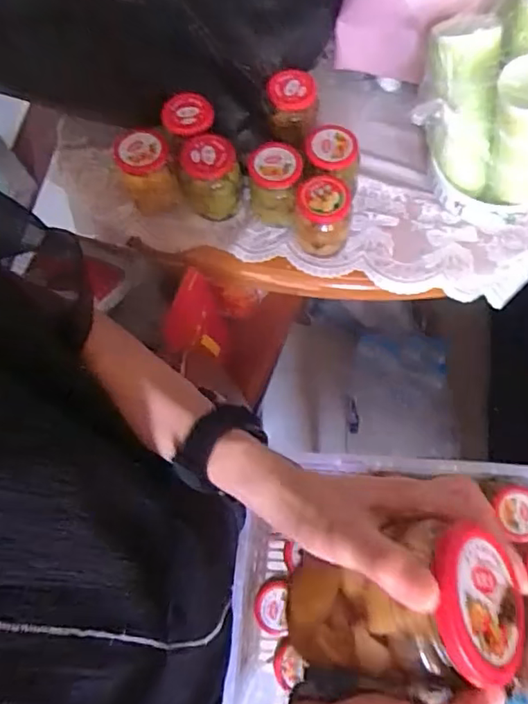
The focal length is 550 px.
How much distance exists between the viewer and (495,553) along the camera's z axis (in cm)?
28.0

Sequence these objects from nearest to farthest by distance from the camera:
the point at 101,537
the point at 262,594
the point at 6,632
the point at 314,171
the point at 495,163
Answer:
the point at 6,632 < the point at 101,537 < the point at 495,163 < the point at 314,171 < the point at 262,594

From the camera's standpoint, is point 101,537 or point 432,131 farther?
point 432,131

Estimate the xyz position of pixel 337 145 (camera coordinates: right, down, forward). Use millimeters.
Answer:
(104, -290, 751)

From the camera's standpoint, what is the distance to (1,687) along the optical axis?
0.24 metres

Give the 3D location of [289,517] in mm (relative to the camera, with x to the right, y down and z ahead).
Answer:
(16, 91, 312)

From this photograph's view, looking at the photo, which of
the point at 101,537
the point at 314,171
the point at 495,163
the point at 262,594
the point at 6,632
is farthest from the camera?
the point at 262,594

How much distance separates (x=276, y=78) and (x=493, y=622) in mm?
748

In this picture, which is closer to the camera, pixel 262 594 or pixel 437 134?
pixel 437 134

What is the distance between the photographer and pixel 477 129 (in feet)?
2.15

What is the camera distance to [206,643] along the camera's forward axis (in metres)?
0.49

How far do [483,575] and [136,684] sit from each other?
213mm

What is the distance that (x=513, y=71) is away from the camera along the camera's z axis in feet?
1.96

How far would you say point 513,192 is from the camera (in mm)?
714

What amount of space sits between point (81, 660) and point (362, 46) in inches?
33.43

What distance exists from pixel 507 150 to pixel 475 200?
0.10 meters

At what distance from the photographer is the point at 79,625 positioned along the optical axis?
0.919ft

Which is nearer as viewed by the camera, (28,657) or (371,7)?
(28,657)

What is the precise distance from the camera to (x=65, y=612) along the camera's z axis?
0.887ft

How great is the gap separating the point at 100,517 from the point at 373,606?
146 millimetres

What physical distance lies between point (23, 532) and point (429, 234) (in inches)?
28.16

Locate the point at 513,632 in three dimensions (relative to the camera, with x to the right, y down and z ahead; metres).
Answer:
(0.124, 0.138, 0.270)

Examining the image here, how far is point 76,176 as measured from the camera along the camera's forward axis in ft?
2.95
